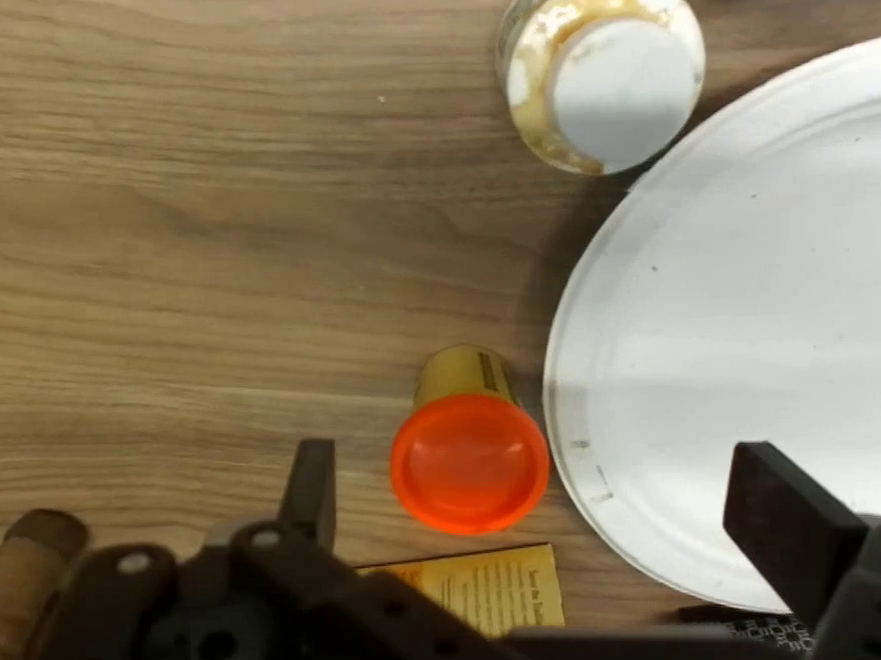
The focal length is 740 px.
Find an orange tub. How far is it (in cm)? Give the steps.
Position in the image: (470, 461)
Edges: (407, 418), (549, 474)
Size in pixels = √((549 - 407)² + (474 - 418)²) = 153 px
Real size ≈ 4.9 cm
Depth = focal length × real size / size in pixels = 740 × 4.9 / 153 = 23.7 cm
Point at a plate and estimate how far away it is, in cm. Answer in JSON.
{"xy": [784, 319], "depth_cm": 26.0}
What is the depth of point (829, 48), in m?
0.22
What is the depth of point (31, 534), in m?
0.31
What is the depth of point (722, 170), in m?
0.22
